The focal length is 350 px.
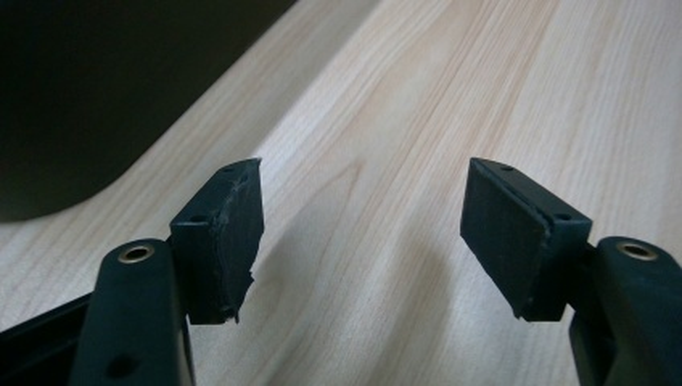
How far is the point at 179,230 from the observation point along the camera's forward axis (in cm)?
6.8

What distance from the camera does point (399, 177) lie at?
0.416 feet

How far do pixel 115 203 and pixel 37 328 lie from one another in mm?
65

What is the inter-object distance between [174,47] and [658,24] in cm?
22.6

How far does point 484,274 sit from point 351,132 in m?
0.069

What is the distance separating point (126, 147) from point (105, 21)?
4.1cm

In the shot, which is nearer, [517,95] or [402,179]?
[402,179]

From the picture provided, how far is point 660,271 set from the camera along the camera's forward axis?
0.061m

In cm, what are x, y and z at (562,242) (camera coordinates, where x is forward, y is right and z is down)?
(6.8, 4.3, 1.0)

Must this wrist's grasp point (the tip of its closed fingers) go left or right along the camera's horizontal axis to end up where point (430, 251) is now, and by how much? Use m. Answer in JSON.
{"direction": "right", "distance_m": 0.025}

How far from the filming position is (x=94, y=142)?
10.4 centimetres

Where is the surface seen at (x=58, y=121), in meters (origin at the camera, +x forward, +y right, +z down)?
(0.092, -0.075, -0.019)

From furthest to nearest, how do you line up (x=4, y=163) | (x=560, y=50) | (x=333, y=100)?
1. (x=560, y=50)
2. (x=333, y=100)
3. (x=4, y=163)

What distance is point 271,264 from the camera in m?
0.110

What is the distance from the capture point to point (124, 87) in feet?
0.340

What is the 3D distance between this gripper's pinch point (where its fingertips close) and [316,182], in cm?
2.1

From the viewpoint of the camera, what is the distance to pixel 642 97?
152 mm

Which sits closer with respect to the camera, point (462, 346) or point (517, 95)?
point (462, 346)

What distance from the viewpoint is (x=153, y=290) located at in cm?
5.8

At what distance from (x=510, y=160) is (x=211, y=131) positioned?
114mm

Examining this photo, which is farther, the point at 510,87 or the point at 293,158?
the point at 510,87

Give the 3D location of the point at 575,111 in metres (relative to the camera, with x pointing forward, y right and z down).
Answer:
(0.146, 0.099, -0.034)

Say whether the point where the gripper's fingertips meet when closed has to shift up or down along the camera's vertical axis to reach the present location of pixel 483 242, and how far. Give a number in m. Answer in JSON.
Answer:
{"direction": "down", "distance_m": 0.018}

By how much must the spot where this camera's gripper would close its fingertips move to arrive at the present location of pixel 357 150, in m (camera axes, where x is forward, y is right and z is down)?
(0.023, 0.002, -0.011)

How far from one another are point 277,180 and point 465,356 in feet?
0.268

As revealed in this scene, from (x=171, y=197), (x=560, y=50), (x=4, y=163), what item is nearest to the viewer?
(x=4, y=163)

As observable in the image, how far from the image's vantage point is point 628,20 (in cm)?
17.5
